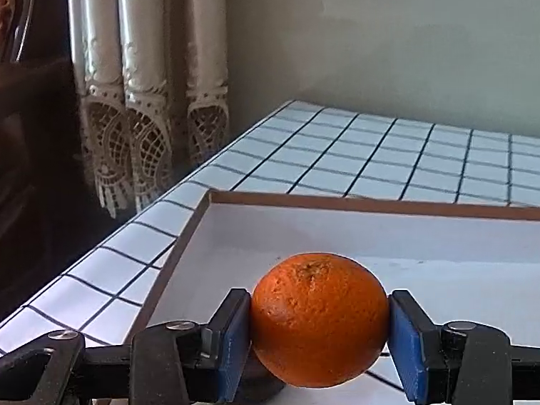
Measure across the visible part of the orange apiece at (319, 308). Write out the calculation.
Real span ≈ 3.6 cm
Opposite edges: (319, 253), (319, 388)
Span in the image = 388 − 253 = 135 px
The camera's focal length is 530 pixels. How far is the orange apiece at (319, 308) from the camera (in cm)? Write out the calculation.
Depth = focal length × real span ÷ span in the image = 530 × 3.6 ÷ 135 = 14.1 cm
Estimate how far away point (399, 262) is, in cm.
36.2
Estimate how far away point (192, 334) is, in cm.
10.5
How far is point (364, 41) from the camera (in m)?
0.653
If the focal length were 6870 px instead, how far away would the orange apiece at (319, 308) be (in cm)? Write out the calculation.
Depth = focal length × real span ÷ span in the image = 6870 × 3.6 ÷ 135 = 183.2 cm
